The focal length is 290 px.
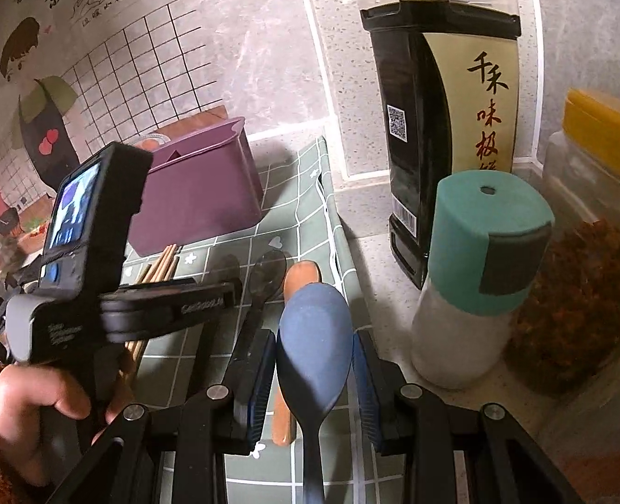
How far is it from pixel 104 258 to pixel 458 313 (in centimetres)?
16.3

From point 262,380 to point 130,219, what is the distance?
106 mm

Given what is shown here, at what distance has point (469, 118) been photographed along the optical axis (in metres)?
0.115

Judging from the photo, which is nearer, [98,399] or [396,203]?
[98,399]

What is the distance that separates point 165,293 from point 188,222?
192 mm

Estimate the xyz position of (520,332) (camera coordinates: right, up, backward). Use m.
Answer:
(0.127, -0.047, -0.133)

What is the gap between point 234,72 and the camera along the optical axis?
337mm

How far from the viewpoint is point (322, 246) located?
24.9 cm

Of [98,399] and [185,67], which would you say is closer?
[98,399]

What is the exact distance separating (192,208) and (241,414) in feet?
0.860

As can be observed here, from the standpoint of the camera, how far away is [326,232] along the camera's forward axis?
0.837 ft

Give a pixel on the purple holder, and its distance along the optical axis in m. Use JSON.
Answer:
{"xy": [202, 194], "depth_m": 0.280}

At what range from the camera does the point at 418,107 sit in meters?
0.120

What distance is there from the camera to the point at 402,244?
8.19 inches

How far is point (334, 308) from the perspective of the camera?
0.384 feet

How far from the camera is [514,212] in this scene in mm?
81

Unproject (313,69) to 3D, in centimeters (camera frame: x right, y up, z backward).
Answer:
(0.4, 25.4, -33.9)

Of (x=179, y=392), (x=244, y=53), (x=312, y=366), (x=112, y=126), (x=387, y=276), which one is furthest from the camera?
(x=112, y=126)

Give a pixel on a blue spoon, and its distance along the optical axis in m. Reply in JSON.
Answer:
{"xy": [314, 344], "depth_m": 0.107}
